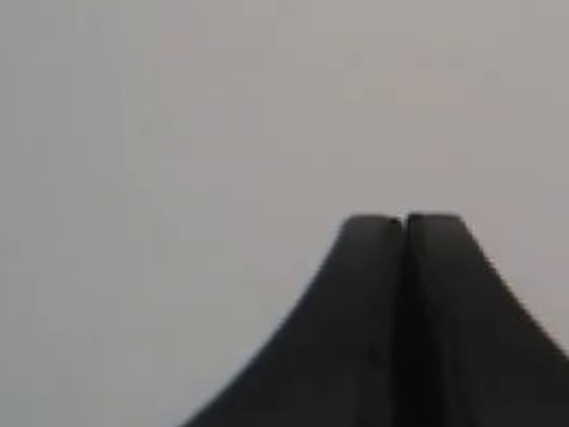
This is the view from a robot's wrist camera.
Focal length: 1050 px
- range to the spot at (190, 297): 33.7 centimetres
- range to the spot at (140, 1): 35.4 centimetres
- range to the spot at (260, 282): 33.7 centimetres
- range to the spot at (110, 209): 34.3 centimetres
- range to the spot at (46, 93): 35.1 centimetres
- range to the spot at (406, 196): 33.8 centimetres
